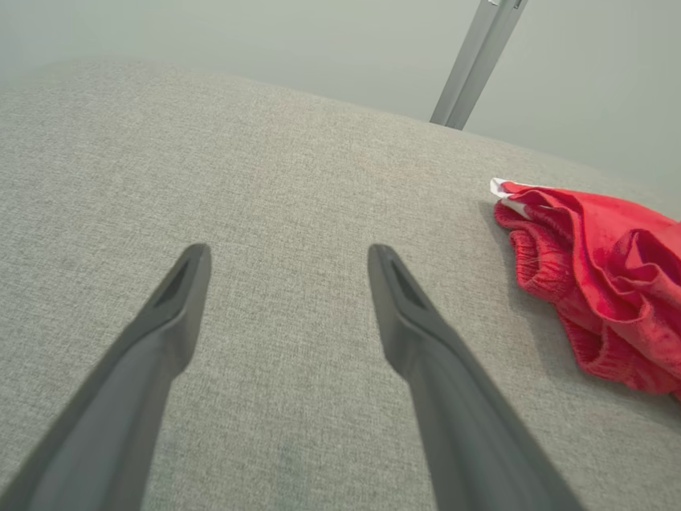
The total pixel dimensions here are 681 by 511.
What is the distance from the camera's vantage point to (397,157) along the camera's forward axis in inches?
13.55

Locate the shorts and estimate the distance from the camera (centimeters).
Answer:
(614, 279), 20.5 centimeters

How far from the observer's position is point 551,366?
22.1cm

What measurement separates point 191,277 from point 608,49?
0.847m

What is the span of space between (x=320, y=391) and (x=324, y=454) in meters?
0.025

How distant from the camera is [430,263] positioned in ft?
0.825

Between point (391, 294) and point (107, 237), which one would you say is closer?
point (391, 294)

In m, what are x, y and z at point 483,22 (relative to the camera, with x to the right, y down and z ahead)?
(0.236, -0.387, 0.661)

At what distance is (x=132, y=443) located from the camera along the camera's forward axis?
0.200 ft

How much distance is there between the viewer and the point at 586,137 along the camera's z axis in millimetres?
796

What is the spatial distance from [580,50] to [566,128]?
142 mm

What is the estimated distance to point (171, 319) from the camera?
7.5 cm

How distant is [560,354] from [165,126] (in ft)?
1.006

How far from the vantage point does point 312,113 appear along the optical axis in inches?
14.85

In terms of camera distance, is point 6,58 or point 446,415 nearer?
point 446,415

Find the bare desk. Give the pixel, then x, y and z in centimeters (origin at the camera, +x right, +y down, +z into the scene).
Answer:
[85,200], at (-15.2, -3.3, 21.4)

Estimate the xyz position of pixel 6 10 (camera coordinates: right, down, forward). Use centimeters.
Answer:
(-64.5, -48.0, 62.9)

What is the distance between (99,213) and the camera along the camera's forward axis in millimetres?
209
